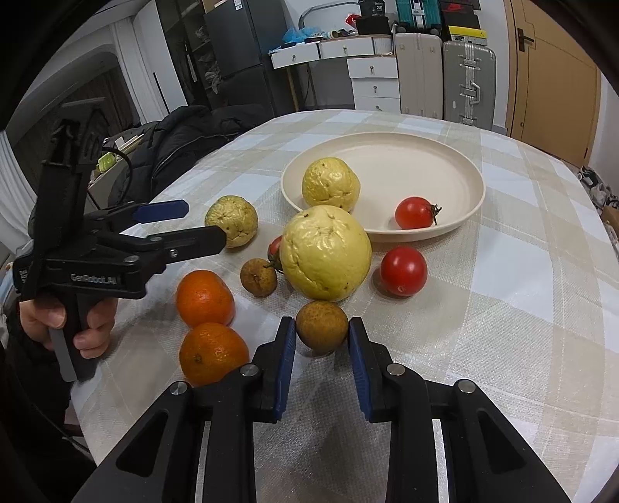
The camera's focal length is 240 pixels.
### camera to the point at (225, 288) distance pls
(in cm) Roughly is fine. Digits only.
15

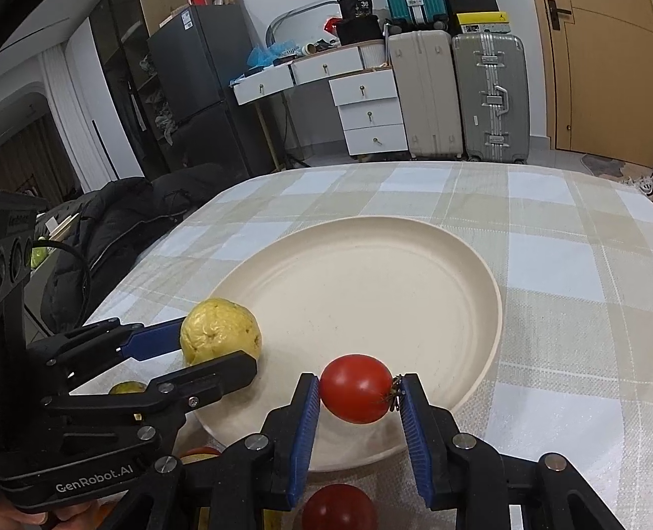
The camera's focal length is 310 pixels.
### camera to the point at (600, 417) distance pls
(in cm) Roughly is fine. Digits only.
9

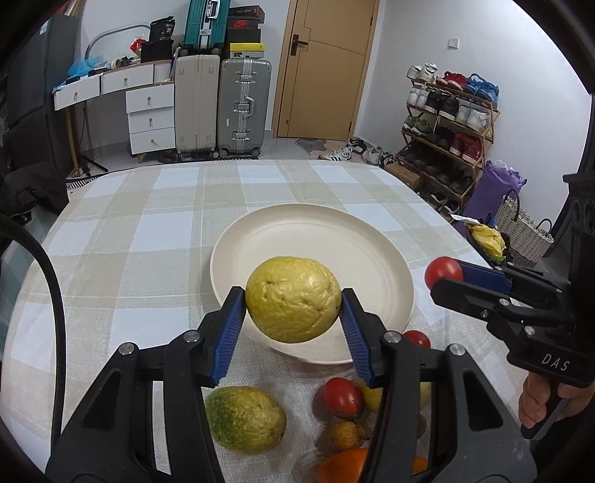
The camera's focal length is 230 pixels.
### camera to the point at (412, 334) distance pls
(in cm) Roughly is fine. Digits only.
16

